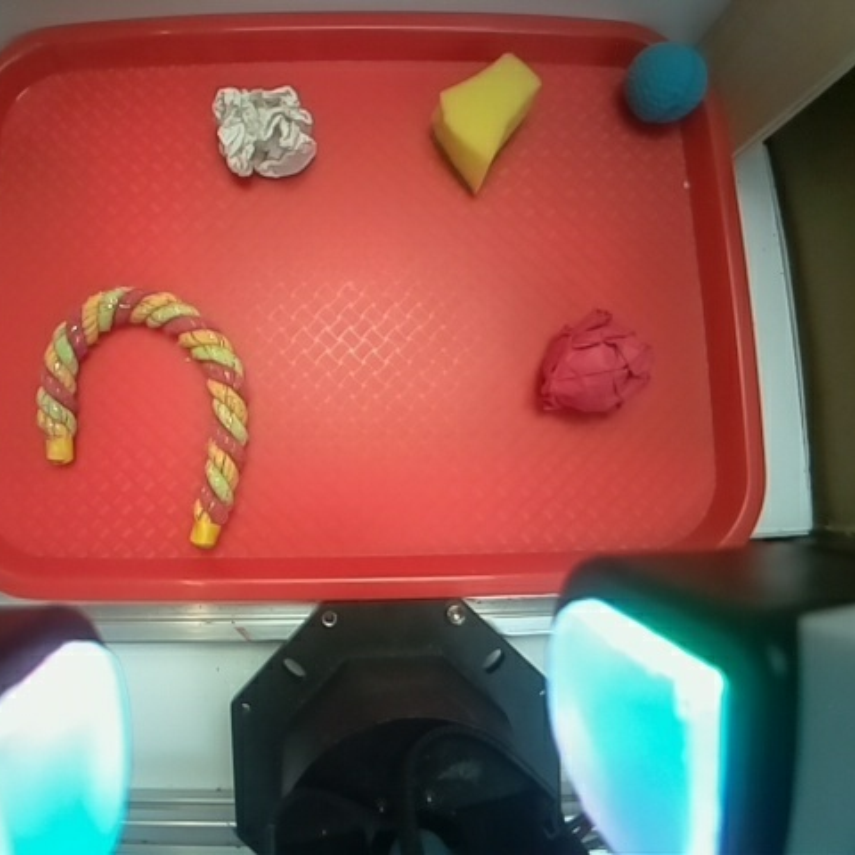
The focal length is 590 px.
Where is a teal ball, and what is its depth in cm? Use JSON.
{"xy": [667, 79], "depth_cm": 28.0}
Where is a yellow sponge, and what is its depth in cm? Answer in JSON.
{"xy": [481, 111], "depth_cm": 28.0}
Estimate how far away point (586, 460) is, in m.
0.295
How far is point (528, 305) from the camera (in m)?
0.301
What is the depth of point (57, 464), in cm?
28.8
